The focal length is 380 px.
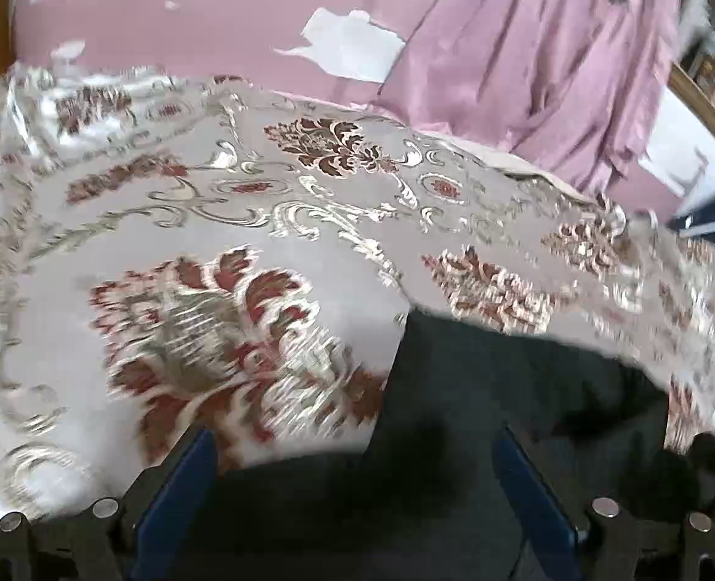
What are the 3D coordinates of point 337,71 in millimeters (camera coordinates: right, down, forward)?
(-43, -495, 755)

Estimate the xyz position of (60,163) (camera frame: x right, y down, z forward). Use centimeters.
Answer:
(-43.2, -20.0, 41.0)

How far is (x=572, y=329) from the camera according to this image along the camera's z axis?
33.7 centimetres

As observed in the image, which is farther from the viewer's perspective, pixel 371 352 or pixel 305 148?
pixel 305 148

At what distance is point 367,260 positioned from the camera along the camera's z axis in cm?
31.9

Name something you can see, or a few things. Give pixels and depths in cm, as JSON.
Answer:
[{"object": "lilac curtain", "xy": [517, 34], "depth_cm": 61.3}]

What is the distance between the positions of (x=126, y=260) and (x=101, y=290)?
1.20 inches

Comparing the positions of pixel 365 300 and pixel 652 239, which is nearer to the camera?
pixel 365 300

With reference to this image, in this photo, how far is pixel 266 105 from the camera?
55.8cm

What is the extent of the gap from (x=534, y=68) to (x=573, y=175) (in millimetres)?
292

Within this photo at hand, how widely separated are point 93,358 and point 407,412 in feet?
0.56

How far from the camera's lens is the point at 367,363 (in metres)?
0.24

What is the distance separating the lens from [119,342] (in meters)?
0.18

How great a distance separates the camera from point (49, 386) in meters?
0.15

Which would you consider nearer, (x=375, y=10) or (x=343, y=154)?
(x=343, y=154)

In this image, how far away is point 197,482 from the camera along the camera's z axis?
0.09 m

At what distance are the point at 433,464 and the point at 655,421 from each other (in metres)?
0.17

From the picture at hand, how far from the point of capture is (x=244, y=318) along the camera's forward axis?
0.23m
